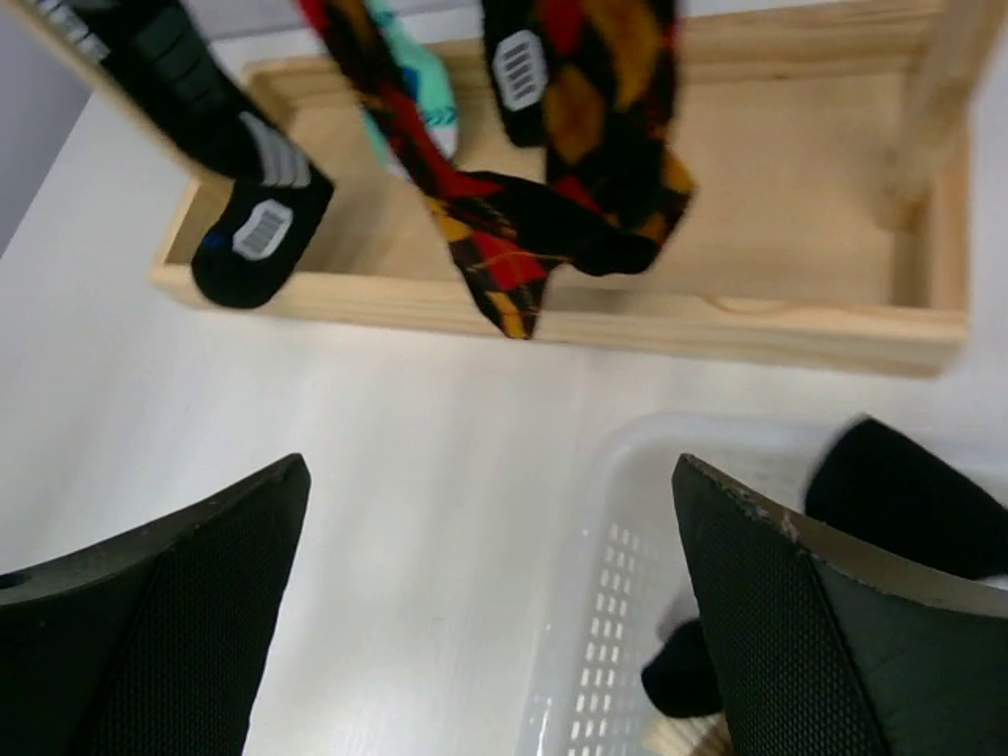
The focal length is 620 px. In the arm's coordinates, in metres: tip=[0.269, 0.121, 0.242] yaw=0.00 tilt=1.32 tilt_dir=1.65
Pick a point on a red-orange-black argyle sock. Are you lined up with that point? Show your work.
Red-orange-black argyle sock: pixel (610, 48)
Where the gripper would land if lowered vertically: (585, 554)
Error right in the picture: about 0.040 m
Error up in the picture: about 0.122 m
Picture right, in the arm's axes = (cos(yaw), sin(yaw)) = (cos(0.00), sin(0.00)) = (1.000, 0.000)
Picture up, in the arm's axes = (-sin(yaw), cos(yaw)) = (0.000, 1.000)
Move = error right * picture right + error up * picture up = 0.040 * (1.000, 0.000) + 0.122 * (0.000, 1.000) = (0.040, 0.122) m
Target = tip + move = (0.269, 0.121) + (0.040, 0.122) = (0.309, 0.243) m
Distance to move = sqrt(0.040^2 + 0.122^2) = 0.128 m
Lined up (within 0.02 m)? 0.128 >= 0.02, so no
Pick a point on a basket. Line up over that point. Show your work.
Basket: pixel (621, 570)
Where the gripper would land if lowered vertically: (585, 554)
Error right in the picture: about 0.012 m
Error up in the picture: about -0.004 m
Picture right, in the arm's axes = (cos(yaw), sin(yaw)) = (cos(0.00), sin(0.00)) = (1.000, 0.000)
Picture up, in the arm's axes = (-sin(yaw), cos(yaw)) = (0.000, 1.000)
Move = error right * picture right + error up * picture up = 0.012 * (1.000, 0.000) + (-0.004) * (0.000, 1.000) = (0.012, -0.004) m
Target = tip + move = (0.269, 0.121) + (0.012, -0.004) = (0.281, 0.117) m
Distance to move = sqrt(0.012^2 + (-0.004)^2) = 0.013 m
Lined up already (within 0.02 m)? 0.013 < 0.02, so yes
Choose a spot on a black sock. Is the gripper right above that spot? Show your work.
Black sock: pixel (512, 46)
Where the gripper would land if lowered vertically: (585, 554)
Error right in the picture: about -0.036 m
Error up in the picture: about 0.369 m
Picture right, in the arm's axes = (cos(yaw), sin(yaw)) = (cos(0.00), sin(0.00)) = (1.000, 0.000)
Picture up, in the arm's axes = (-sin(yaw), cos(yaw)) = (0.000, 1.000)
Move = error right * picture right + error up * picture up = -0.036 * (1.000, 0.000) + 0.369 * (0.000, 1.000) = (-0.036, 0.369) m
Target = tip + move = (0.269, 0.121) + (-0.036, 0.369) = (0.233, 0.490) m
Distance to move = sqrt((-0.036)^2 + 0.369^2) = 0.371 m
Lined up (within 0.02 m)? 0.371 >= 0.02, so no
